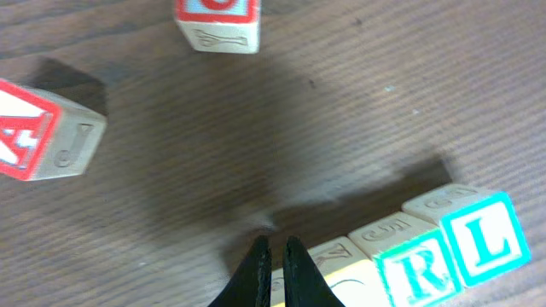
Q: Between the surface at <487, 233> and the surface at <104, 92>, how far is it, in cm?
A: Straight line: 17.4 centimeters.
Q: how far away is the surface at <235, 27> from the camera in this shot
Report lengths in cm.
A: Close to 10.5 centimeters.
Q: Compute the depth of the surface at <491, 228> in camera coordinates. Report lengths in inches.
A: Around 4.2 inches.
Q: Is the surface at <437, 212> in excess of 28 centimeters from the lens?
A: no
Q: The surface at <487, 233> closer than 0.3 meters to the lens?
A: yes
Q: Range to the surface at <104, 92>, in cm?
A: It's 12.7 centimeters away.
